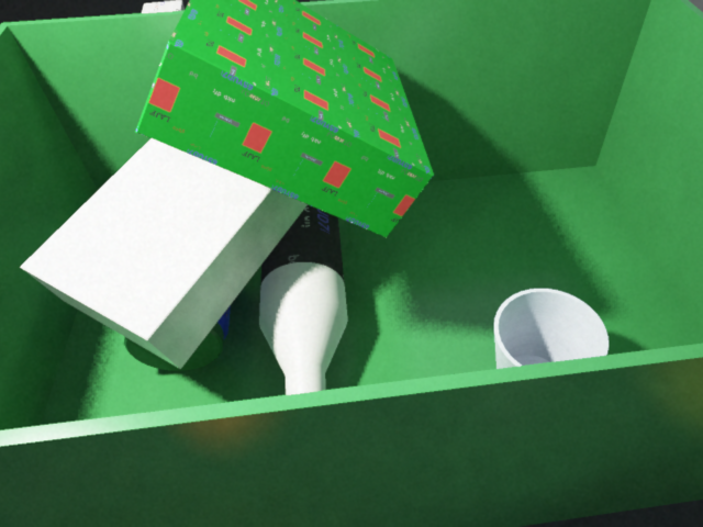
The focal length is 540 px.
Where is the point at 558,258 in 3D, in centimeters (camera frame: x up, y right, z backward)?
(0.5, 21.8, -54.9)

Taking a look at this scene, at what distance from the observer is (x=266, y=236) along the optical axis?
1.423 feet

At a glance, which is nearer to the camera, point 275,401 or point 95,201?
point 275,401

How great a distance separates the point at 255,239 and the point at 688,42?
41.1 cm

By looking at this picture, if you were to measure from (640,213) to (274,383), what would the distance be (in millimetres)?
418

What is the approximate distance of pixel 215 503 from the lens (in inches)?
11.34

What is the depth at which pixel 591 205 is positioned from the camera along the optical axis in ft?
1.964

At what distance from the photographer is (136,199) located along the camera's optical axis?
428mm

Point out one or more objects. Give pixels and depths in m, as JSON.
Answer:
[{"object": "box", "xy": [164, 248], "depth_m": 0.398}]

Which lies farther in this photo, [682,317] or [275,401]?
[682,317]

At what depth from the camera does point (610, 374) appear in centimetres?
22.5

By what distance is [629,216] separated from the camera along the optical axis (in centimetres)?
57.8

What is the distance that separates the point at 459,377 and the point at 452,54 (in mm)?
401

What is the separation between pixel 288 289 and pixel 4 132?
0.267 meters

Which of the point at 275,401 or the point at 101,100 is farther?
the point at 101,100

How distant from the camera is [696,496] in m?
0.377

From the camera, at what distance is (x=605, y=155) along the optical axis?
24.33 inches

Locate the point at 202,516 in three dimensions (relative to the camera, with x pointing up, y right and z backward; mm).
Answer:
(-139, -81, -300)
